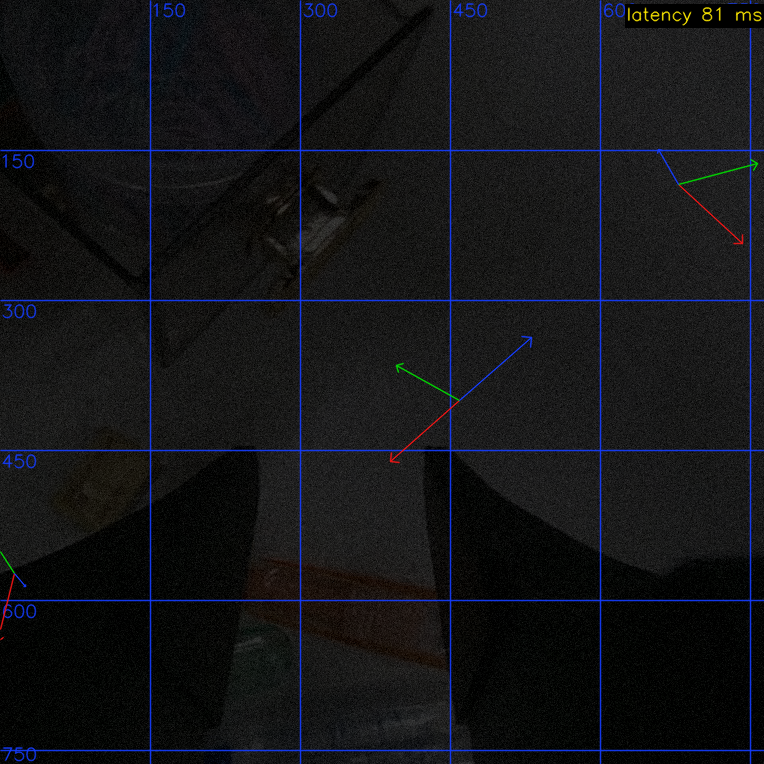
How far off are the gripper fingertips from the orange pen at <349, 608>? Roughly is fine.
Around 10 cm to the orange pen at <349, 608>.
